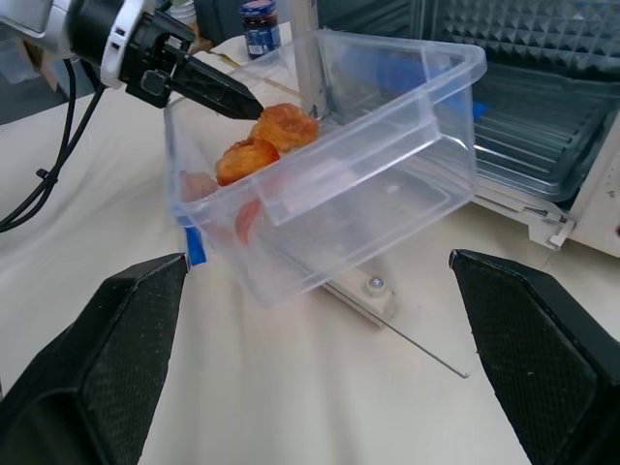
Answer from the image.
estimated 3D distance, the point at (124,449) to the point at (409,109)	0.17 meters
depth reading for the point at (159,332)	0.08 meters
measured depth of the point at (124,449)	0.07 meters
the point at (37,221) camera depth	0.39 meters
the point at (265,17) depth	0.59 meters
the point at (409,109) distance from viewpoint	0.18 meters
